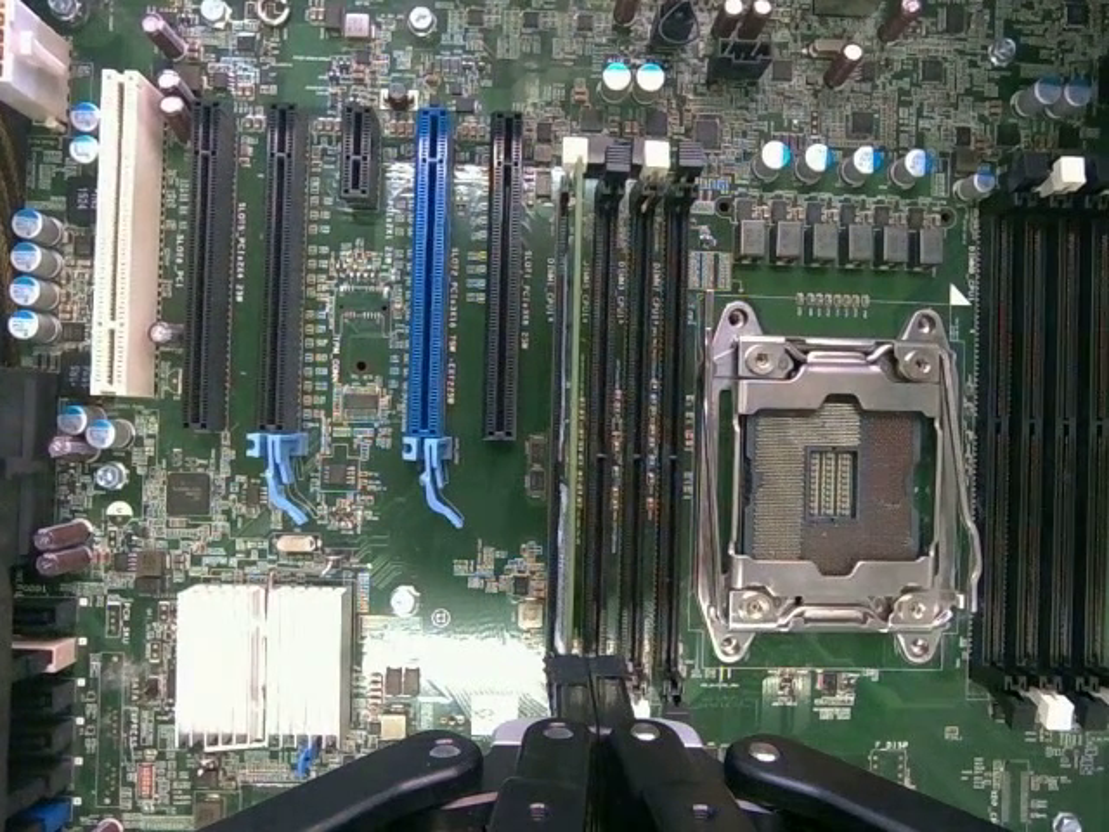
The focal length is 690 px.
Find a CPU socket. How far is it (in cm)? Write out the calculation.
Position in the image: (834, 501)
Endpoints: (837, 629), (839, 339)
Size in the image = √((839 − 837)² + (629 − 339)²) = 290 px
True size ≈ 8.3 cm
Depth = focal length × true size ÷ size in the image = 690 × 8.3 ÷ 290 = 19.7 cm
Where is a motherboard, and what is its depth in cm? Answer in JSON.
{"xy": [456, 345], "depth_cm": 19.5}
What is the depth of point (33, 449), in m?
0.18
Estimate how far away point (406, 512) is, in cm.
19.4
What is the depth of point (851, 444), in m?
0.20
